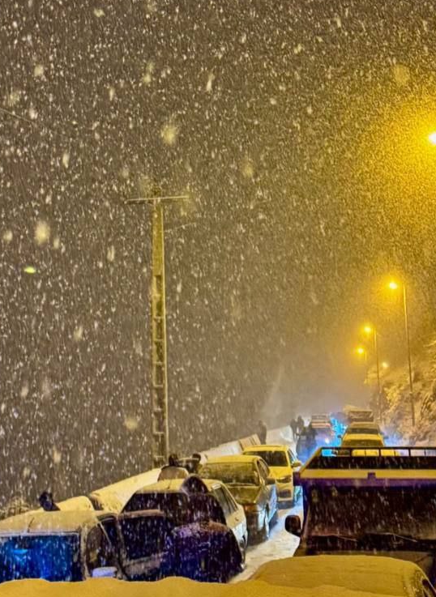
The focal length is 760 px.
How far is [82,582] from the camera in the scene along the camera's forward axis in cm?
326

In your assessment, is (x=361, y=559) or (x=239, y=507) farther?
(x=239, y=507)

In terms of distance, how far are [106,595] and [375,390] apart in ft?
252

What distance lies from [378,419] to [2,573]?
58.8 metres

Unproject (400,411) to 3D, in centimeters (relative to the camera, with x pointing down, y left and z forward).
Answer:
(760, -1221, 5007)

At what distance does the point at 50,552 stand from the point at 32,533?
0.34m

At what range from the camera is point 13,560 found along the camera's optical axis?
7712mm

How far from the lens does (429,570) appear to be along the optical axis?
22.1ft

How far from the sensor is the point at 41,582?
3330mm

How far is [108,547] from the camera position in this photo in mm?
8257

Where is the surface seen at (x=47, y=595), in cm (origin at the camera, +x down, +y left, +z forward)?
(123, 71, 310)

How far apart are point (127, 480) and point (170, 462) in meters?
2.88

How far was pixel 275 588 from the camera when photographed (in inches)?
121

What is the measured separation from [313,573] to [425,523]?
444 cm

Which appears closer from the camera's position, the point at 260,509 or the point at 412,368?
the point at 260,509

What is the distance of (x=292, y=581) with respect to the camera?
11.3ft

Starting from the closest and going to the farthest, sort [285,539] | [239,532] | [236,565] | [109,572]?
[109,572], [236,565], [239,532], [285,539]

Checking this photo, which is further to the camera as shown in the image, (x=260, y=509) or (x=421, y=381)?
(x=421, y=381)

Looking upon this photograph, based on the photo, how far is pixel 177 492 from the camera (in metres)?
11.5

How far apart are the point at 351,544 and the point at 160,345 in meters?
12.3

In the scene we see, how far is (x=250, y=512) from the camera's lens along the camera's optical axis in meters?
14.3

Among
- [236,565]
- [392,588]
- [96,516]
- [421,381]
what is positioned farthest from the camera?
[421,381]

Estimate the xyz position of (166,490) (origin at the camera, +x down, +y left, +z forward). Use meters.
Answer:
(2.99, 0.80, 11.67)
